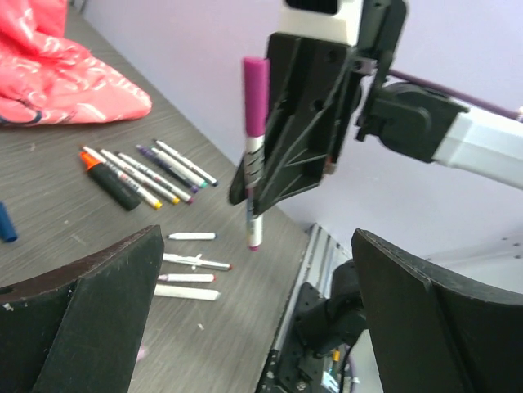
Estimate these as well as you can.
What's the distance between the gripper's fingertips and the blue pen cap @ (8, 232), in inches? 11.1 inches
